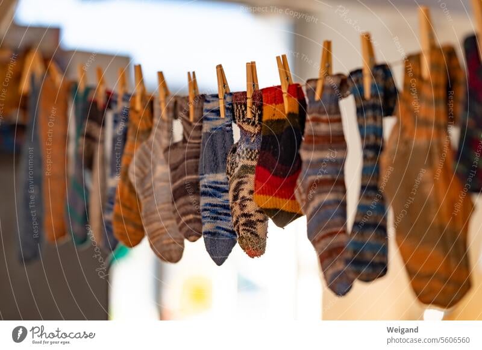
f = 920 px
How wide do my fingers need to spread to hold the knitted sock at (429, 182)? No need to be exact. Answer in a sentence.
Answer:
Edge to edge, the knitted sock at (429, 182) spans 84 millimeters.
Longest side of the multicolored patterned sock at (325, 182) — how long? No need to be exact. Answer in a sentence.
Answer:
The longest measurement of the multicolored patterned sock at (325, 182) is around 251 millimeters.
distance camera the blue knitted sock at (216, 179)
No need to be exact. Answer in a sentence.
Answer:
From the lens, the blue knitted sock at (216, 179) is about 1150 millimeters away.
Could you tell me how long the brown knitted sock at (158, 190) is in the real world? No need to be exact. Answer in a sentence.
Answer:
Taking its longest dimension, the brown knitted sock at (158, 190) measures about 209 millimeters.
